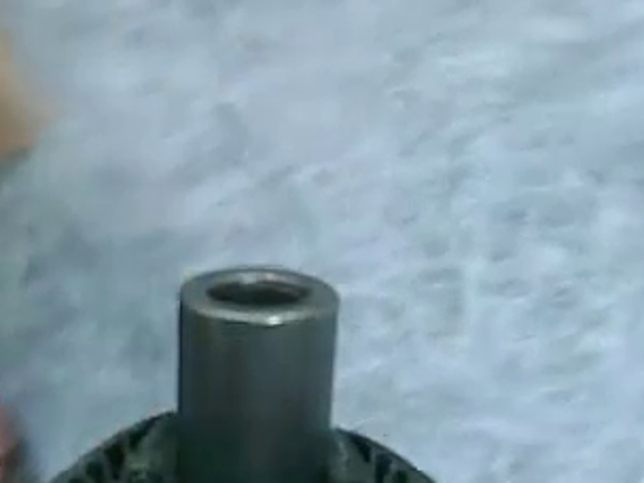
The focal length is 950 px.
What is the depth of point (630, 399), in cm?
16.9
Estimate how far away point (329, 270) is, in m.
0.18
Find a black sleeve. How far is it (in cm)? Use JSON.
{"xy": [259, 426], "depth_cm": 11.0}
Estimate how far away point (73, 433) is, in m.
0.18
